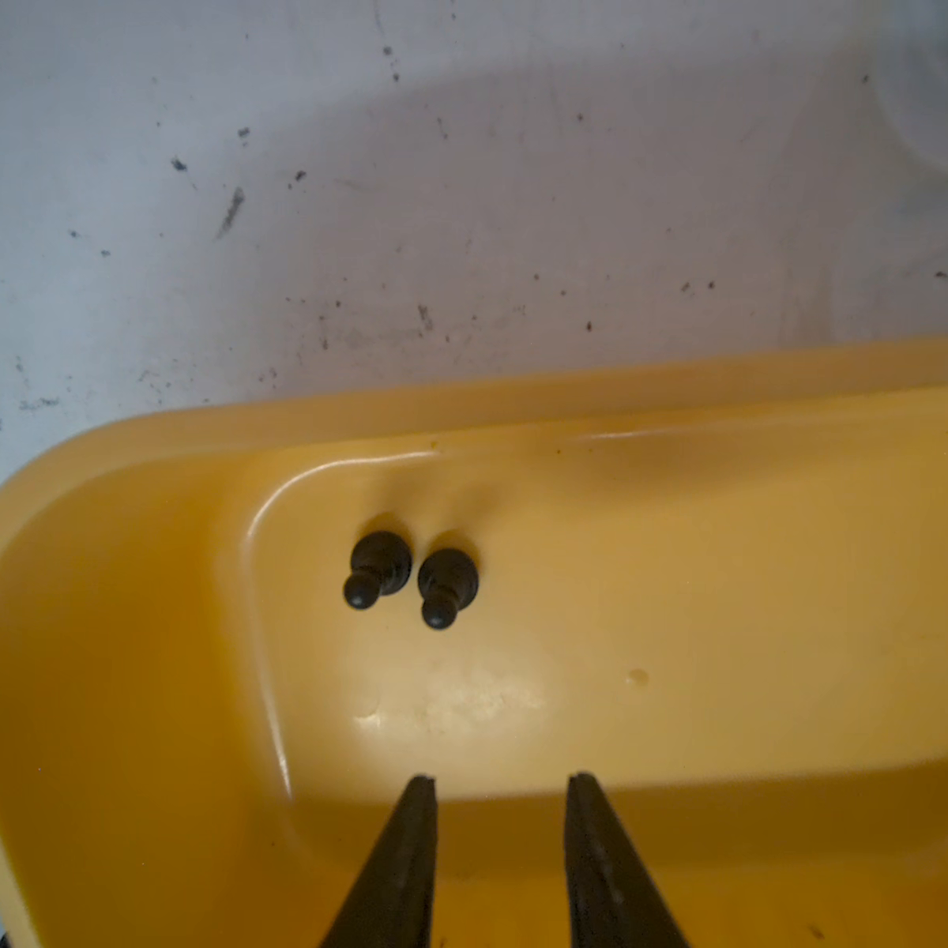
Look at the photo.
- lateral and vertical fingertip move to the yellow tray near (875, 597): Right: 10 centimetres, up: 0 centimetres.
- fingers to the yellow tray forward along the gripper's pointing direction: 5 centimetres.
